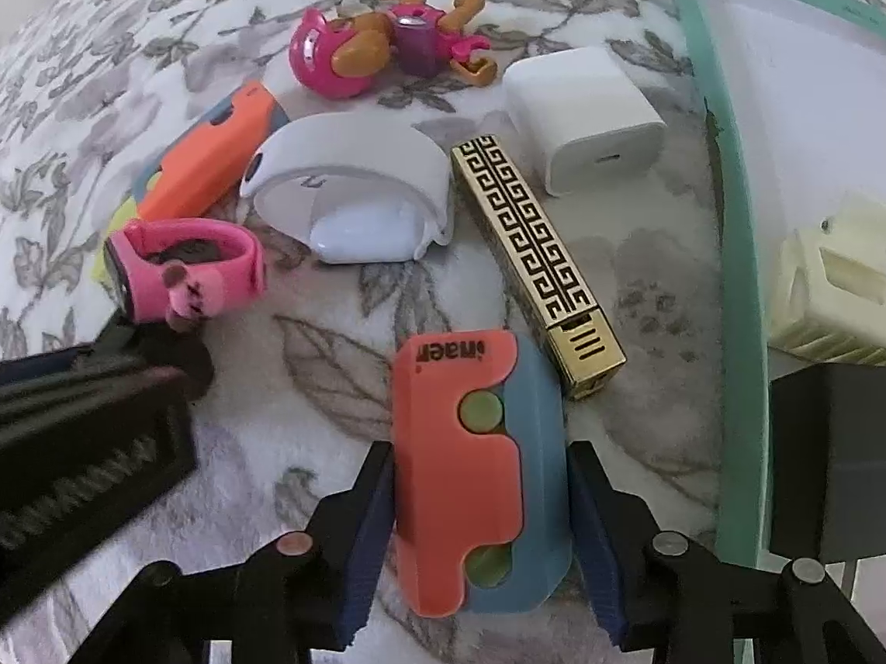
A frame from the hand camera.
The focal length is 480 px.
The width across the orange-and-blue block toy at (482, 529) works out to 41 mm.
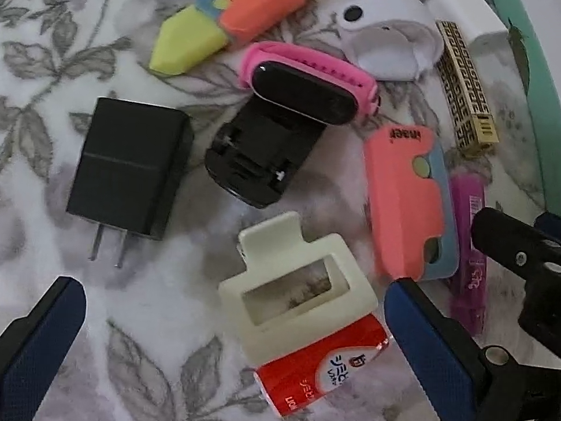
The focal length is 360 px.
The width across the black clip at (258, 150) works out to 34 mm.
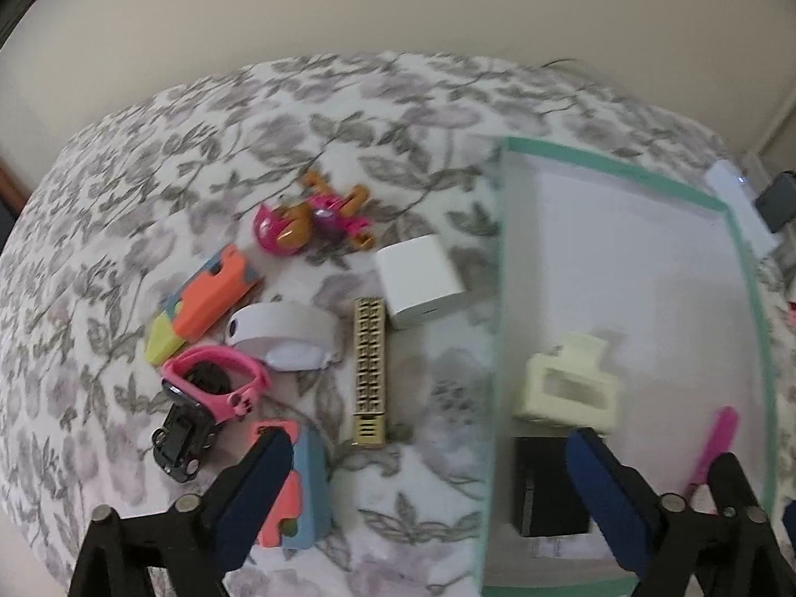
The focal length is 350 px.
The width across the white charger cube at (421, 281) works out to 41 mm.
